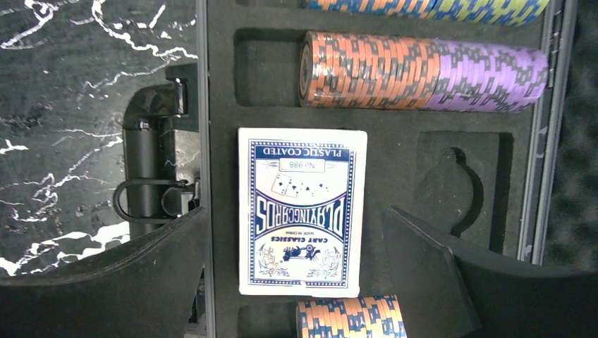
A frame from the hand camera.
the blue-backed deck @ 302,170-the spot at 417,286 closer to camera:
The spot at 417,286.
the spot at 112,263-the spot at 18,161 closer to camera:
The spot at 112,263.
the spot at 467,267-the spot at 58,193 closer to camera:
The spot at 467,267.
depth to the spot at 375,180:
7.1 in.
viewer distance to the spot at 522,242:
8.0 in.
